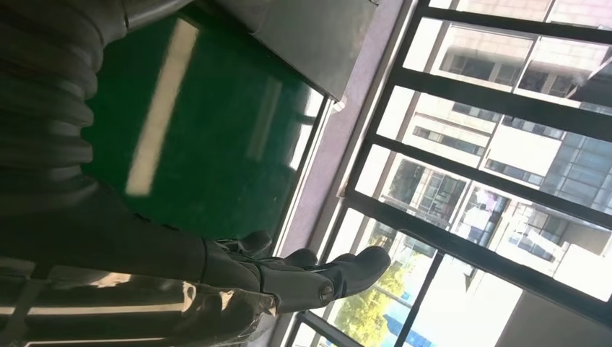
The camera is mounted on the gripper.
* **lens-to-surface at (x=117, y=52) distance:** 0.268 m.
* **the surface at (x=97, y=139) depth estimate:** 0.284 m.
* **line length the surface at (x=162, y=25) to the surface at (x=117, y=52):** 0.052 m.
